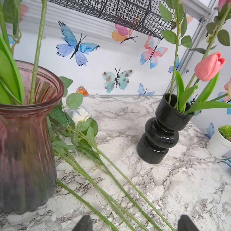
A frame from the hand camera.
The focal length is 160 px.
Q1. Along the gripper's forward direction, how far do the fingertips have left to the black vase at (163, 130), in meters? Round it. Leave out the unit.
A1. 0.31

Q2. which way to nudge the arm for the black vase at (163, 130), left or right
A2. right

